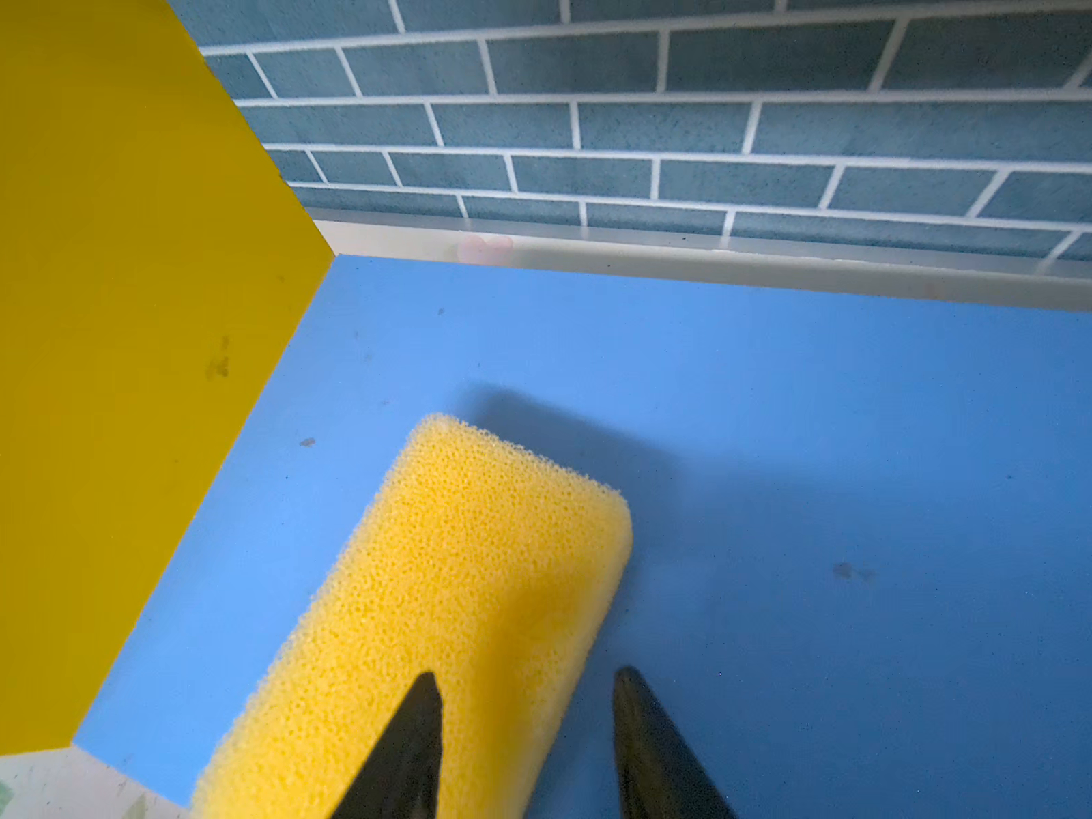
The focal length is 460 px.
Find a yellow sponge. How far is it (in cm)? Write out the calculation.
Location: (456, 602)
Edges: (309, 610), (559, 724)
Span in pixels = sqrt((559 - 309)**2 + (724 - 610)**2) = 275 px
True span ~ 7.0 cm
Depth = focal length * true span / span in pixels = 460 * 7.0 / 275 = 11.7 cm
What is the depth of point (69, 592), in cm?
14.2
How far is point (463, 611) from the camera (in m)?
0.116
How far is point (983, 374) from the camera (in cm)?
14.3
